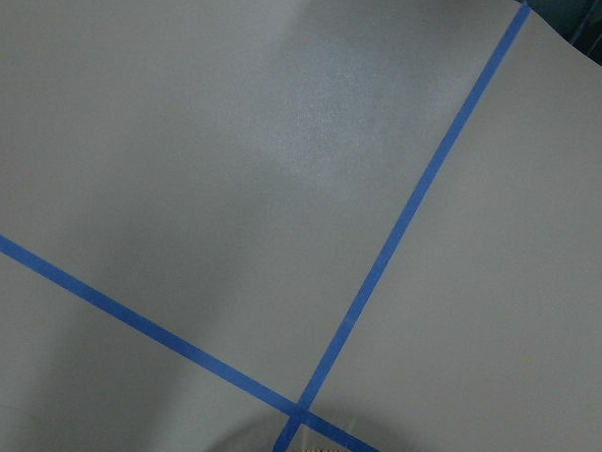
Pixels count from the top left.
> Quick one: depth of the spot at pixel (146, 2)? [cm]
Maybe 36.8 centimetres.
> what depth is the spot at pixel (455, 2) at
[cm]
That's 41.6 centimetres.
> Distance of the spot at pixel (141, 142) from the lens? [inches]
The depth is 13.9 inches.
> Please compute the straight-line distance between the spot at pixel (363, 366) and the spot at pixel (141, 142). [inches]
About 9.5 inches apart.
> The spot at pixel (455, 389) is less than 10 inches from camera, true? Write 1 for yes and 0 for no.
0
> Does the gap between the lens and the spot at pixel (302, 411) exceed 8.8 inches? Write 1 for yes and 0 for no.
1
